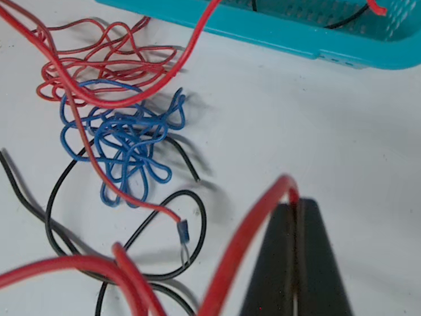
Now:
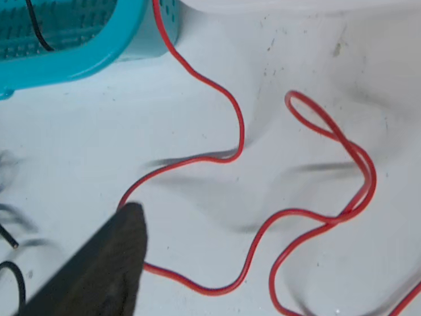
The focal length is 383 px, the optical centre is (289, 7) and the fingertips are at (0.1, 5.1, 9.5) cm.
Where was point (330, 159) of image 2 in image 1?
out of view
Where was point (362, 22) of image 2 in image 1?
out of view
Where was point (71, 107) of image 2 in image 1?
[261, 79]
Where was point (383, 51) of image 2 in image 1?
out of view
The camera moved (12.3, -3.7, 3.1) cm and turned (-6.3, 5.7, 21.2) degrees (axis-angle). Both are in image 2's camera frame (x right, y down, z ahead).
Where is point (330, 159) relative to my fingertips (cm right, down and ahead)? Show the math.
In image 1: out of view, so can't triangulate
Estimated depth ≈ 23.7 cm
Right of the camera ≈ 2.6 cm
Down from the camera ≈ 8.8 cm
From the fingertips = (right, down, depth) − fingertips = (2.6, 8.8, 23.7) − (0.1, 5.1, 9.5) = (2.5, 3.7, 14.2) cm
Between the fingers? no
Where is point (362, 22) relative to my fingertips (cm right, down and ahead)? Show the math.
In image 1: out of view, so can't triangulate
Estimated depth ≈ 26.3 cm
Right of the camera = (x − centre x) × depth ÷ focal length = (362 − 289) × 26.3 ÷ 383 = 5.0 cm
Down from the camera = (y − centre y) × depth ÷ focal length = (22 − 7) × 26.3 ÷ 383 = 1.0 cm
From the fingertips = (right, down, depth) − fingertips = (5.0, 1.0, 26.3) − (0.1, 5.1, 9.5) = (4.9, -4.1, 16.8) cm
Between the fingers? no
